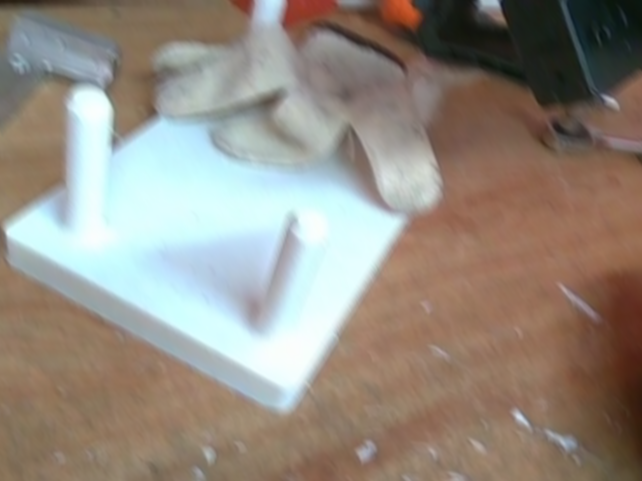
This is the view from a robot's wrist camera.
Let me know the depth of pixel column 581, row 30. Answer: approx. 18.4 cm
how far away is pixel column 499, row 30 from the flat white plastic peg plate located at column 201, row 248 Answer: approx. 14.3 cm
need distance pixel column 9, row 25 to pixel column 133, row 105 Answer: approx. 7.6 cm
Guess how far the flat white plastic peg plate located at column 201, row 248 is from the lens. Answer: approx. 27.7 cm
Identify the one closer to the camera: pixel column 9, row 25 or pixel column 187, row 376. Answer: pixel column 187, row 376
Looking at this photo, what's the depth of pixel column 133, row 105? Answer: approx. 35.1 cm
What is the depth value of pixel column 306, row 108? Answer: approx. 30.5 cm
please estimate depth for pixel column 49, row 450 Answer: approx. 22.2 cm
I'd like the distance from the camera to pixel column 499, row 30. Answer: approx. 25.8 cm
